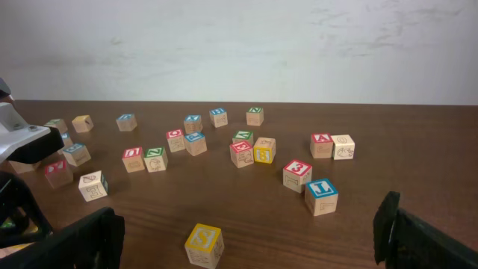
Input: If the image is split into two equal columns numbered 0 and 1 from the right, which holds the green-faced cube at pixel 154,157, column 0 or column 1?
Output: column 1
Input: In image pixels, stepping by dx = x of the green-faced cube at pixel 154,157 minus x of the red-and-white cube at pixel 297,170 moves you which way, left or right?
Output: left
